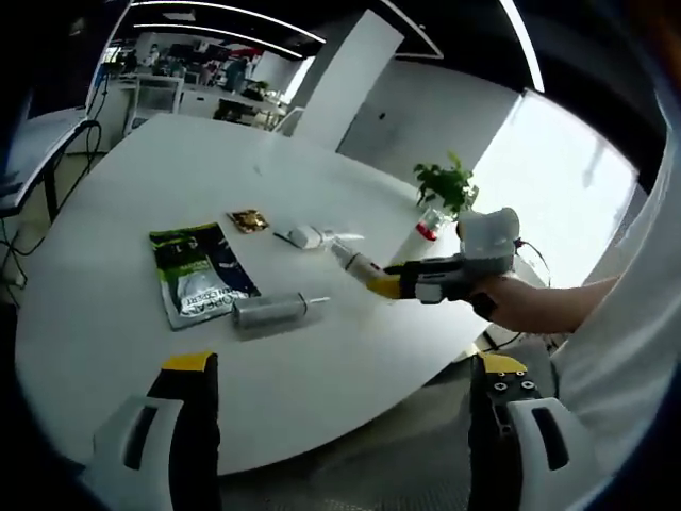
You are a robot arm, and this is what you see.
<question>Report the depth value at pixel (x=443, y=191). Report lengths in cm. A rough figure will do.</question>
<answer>100 cm</answer>
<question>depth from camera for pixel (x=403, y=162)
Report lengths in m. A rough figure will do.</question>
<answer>2.89 m</answer>
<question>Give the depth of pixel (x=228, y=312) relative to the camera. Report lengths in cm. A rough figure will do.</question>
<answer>22 cm</answer>
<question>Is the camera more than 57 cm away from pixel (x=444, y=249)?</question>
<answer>yep</answer>
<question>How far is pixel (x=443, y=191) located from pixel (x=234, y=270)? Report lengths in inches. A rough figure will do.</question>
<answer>40 in</answer>
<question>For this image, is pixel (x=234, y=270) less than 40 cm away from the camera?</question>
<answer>yep</answer>
